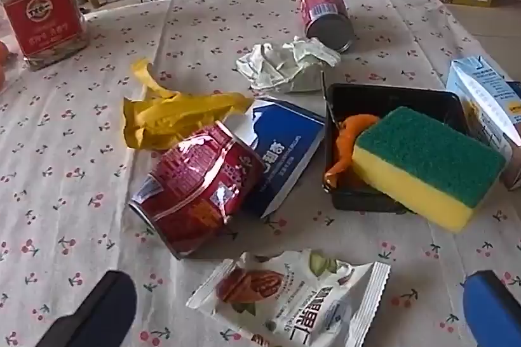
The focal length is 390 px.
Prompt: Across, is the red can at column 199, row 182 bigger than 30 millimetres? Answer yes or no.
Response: Yes.

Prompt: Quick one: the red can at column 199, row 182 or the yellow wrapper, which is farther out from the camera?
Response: The yellow wrapper.

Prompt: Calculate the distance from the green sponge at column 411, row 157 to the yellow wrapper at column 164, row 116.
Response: 202 millimetres.

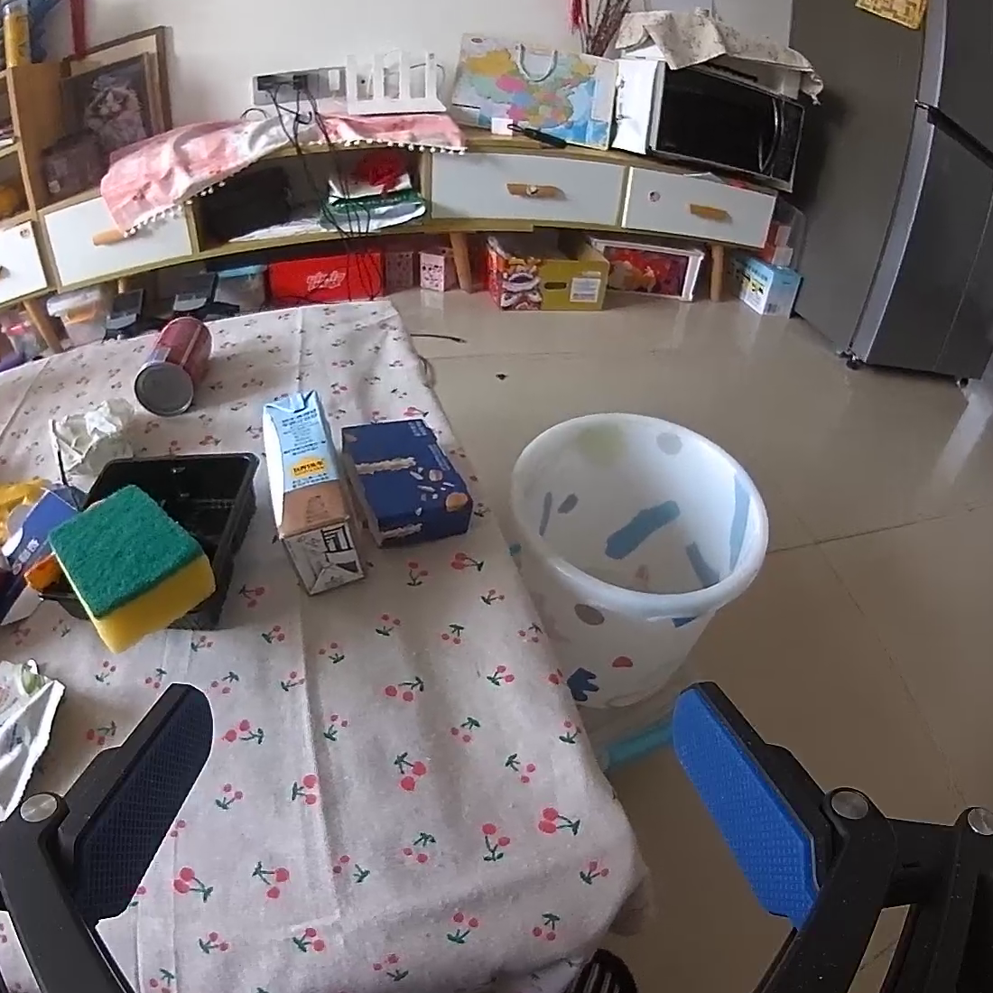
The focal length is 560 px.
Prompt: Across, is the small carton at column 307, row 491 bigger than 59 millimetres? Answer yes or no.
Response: No.

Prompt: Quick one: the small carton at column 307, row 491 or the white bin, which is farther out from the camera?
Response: The white bin.

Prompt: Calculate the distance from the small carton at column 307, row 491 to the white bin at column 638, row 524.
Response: 331 millimetres.

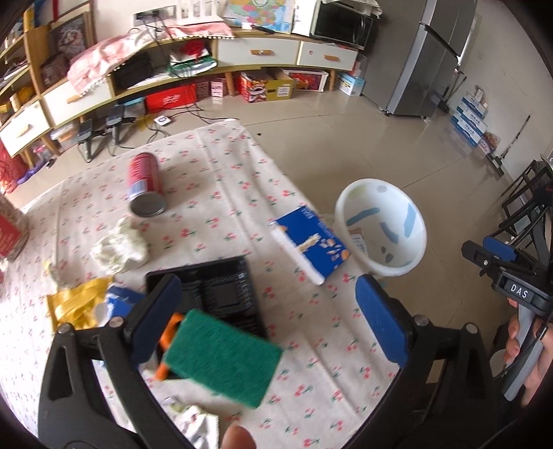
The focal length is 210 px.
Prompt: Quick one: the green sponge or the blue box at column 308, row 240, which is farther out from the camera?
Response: The blue box.

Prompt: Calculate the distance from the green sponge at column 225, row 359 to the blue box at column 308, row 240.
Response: 160 millimetres.

